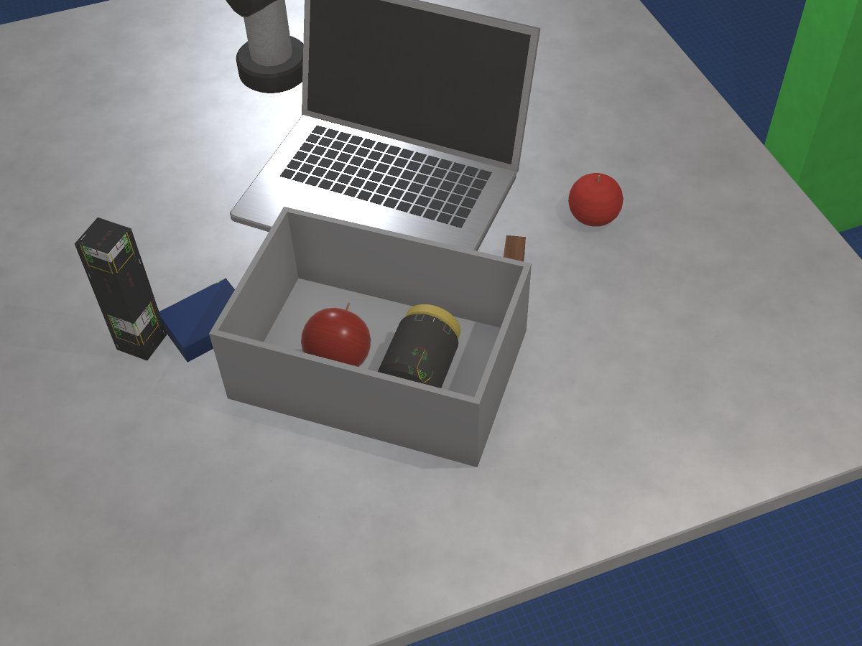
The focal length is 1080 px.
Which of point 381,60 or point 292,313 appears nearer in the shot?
point 292,313

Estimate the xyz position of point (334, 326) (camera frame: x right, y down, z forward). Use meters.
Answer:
(-0.104, 0.004, 1.165)

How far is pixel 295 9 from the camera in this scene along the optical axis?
172.0cm

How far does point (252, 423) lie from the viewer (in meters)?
1.224

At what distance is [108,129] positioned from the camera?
154.7 centimetres

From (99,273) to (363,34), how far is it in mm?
499

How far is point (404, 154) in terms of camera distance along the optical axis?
1.482 metres

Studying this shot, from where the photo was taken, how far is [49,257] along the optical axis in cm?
139.2

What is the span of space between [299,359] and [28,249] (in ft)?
1.591

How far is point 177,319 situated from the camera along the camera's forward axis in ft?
4.220

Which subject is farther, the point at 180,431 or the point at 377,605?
the point at 180,431

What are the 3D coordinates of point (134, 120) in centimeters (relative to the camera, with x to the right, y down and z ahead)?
(-42.5, -29.0, 155.8)

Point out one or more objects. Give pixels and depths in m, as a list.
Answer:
- laptop (402, 120): 1.483 m

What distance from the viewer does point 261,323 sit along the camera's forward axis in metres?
1.273

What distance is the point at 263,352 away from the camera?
1.147 m

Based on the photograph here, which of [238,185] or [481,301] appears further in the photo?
[238,185]

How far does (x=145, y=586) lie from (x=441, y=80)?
0.739m

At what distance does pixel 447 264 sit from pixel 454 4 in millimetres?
648
